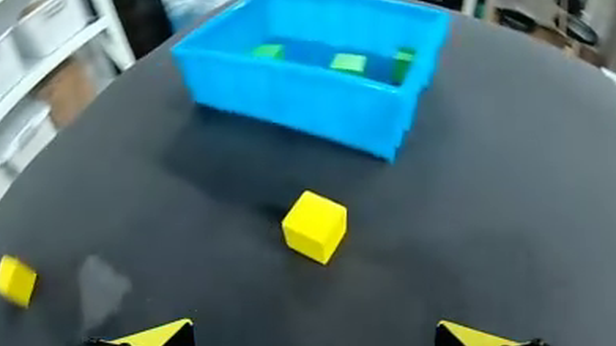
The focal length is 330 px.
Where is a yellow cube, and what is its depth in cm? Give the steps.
Position in the image: (314, 227)
Endpoints: (301, 253), (328, 198)
Size in the image = √((328 − 301)² + (253 − 198)²) = 61 px
Real size ≈ 4.0 cm
Depth = focal length × real size / size in the image = 330 × 4.0 / 61 = 21.6 cm
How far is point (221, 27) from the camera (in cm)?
30.5
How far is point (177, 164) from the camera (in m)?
0.284
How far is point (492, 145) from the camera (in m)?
0.272
